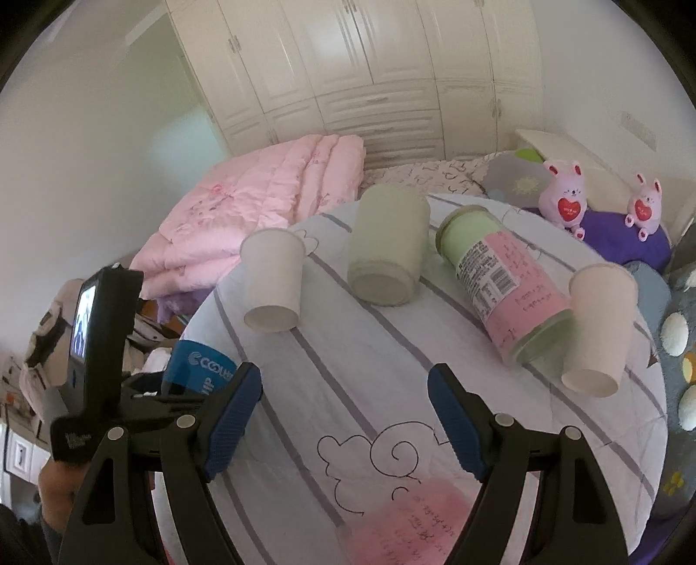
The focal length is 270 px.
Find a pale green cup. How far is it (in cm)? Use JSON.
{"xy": [387, 252], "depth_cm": 21.3}
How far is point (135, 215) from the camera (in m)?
1.952
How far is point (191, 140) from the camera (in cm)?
236.4
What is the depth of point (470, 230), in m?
0.200
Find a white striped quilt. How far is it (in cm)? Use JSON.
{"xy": [348, 370], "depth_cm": 21.7}
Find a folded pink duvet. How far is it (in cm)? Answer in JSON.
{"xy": [261, 204], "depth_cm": 85.9}
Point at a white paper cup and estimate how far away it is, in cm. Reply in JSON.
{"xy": [274, 283], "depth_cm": 23.6}
